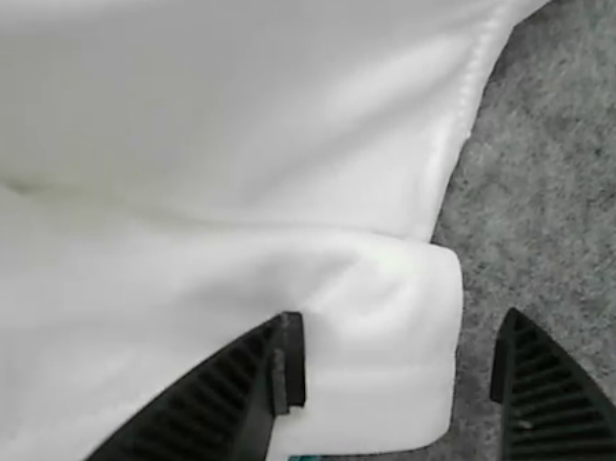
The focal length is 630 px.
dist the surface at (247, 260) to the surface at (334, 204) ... 2.4 centimetres.
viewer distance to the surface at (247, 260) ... 14.6 centimetres.
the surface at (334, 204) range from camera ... 15.0 centimetres.
